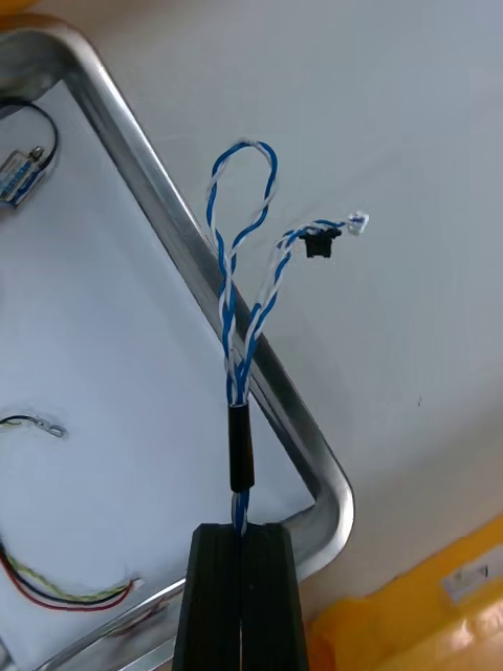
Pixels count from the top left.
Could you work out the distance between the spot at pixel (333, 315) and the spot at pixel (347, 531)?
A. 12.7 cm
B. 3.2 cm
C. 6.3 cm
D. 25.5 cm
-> A. 12.7 cm
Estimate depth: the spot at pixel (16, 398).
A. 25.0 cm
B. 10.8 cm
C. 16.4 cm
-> A. 25.0 cm
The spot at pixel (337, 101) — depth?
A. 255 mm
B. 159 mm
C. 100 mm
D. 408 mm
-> A. 255 mm
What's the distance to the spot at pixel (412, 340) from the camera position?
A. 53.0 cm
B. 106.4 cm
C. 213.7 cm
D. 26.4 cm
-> D. 26.4 cm
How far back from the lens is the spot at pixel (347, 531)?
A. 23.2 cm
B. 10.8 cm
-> A. 23.2 cm
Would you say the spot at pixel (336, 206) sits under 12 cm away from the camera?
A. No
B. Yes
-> A. No
